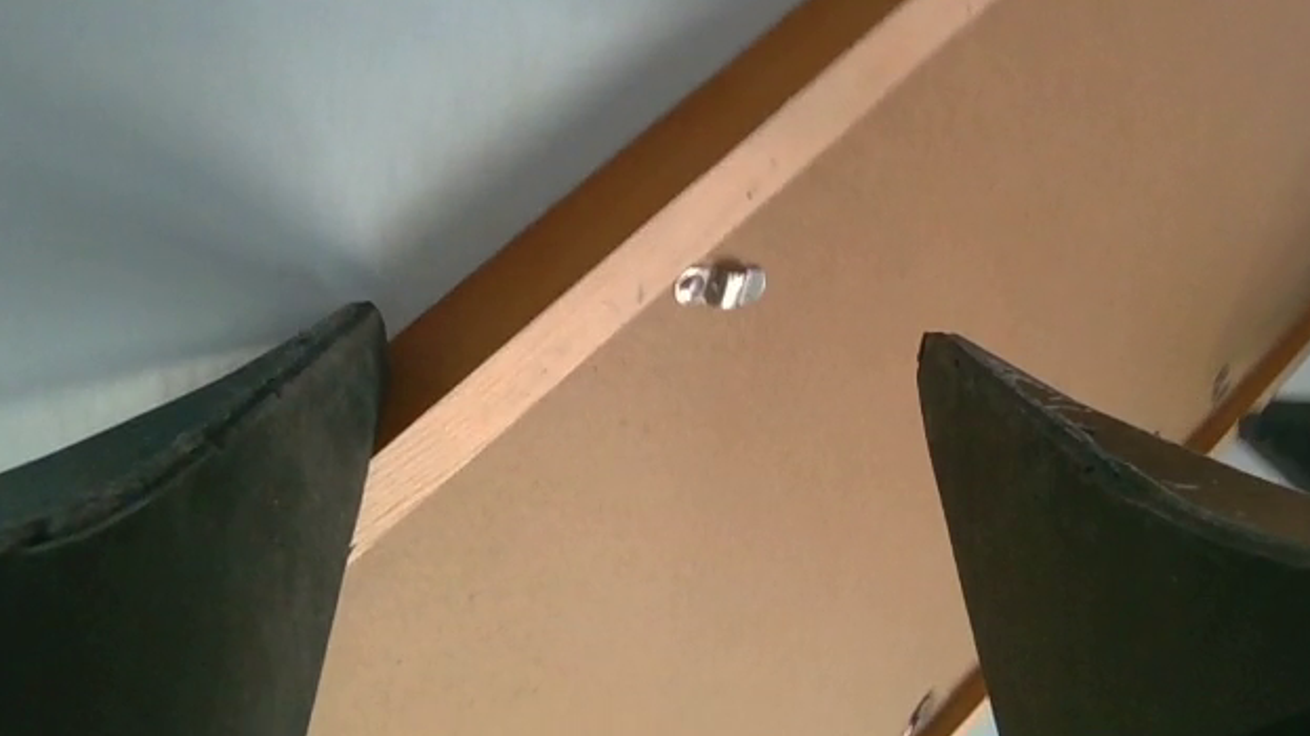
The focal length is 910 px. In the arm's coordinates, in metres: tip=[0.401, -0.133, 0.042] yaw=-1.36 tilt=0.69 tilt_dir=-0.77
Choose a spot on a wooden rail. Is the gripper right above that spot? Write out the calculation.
Wooden rail: pixel (615, 303)
Going straight down, the gripper lands at: (622, 321)
Offset right in the picture ≈ -0.001 m
Offset up in the picture ≈ 0.004 m
Picture right, in the arm's axes = (cos(yaw), sin(yaw)) = (cos(-1.36), sin(-1.36)) = (0.209, -0.978)
Picture up, in the arm's axes = (-sin(yaw), cos(yaw)) = (0.978, 0.209)
Move = offset right × picture right + offset up × picture up = -0.001 × (0.209, -0.978) + 0.004 × (0.978, 0.209) = (0.004, 0.002) m
New position = tip + move = (0.401, -0.133) + (0.004, 0.002) = (0.405, -0.131) m
Distance to move = √(0.004² + 0.002²) = 0.004 m
Lined up (within 0.02 m)? 0.004 < 0.02, so yes
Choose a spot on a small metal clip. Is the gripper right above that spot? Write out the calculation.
Small metal clip: pixel (720, 287)
Going straight down, the gripper lands at: (622, 321)
Offset right in the picture ≈ 0.028 m
Offset up in the picture ≈ -0.007 m, ignoring height (the point only appears above the landing spot because of the viewpoint)
Picture right, in the arm's axes = (cos(yaw), sin(yaw)) = (cos(-1.36), sin(-1.36)) = (0.209, -0.978)
Picture up, in the arm's axes = (-sin(yaw), cos(yaw)) = (0.978, 0.209)
Move = offset right × picture right + offset up × picture up = 0.028 × (0.209, -0.978) + (-0.007) × (0.978, 0.209) = (-0.001, -0.029) m
New position = tip + move = (0.401, -0.133) + (-0.001, -0.029) = (0.400, -0.162) m
Distance to move = √((-0.001)² + (-0.029)²) = 0.029 m
Lined up (within 0.02 m)? 0.029 ≥ 0.02, so no
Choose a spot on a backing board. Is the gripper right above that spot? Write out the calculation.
Backing board: pixel (1035, 158)
Going straight down, the gripper lands at: (622, 321)
Offset right in the picture ≈ 0.130 m
Offset up in the picture ≈ -0.006 m, ignoring height (the point only appears above the landing spot because of the viewpoint)
Picture right, in the arm's axes = (cos(yaw), sin(yaw)) = (cos(-1.36), sin(-1.36)) = (0.209, -0.978)
Picture up, in the arm's axes = (-sin(yaw), cos(yaw)) = (0.978, 0.209)
Move = offset right × picture right + offset up × picture up = 0.130 × (0.209, -0.978) + (-0.006) × (0.978, 0.209) = (0.021, -0.128) m
New position = tip + move = (0.401, -0.133) + (0.021, -0.128) = (0.422, -0.261) m
Distance to move = √(0.021² + (-0.128)²) = 0.130 m
Lined up (within 0.02 m)? 0.130 ≥ 0.02, so no
